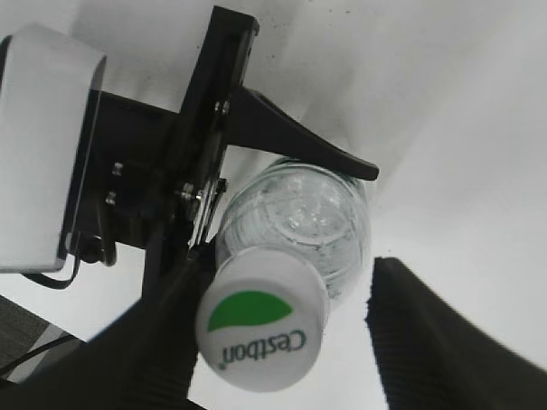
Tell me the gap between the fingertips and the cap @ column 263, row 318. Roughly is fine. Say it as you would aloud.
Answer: Sixteen millimetres.
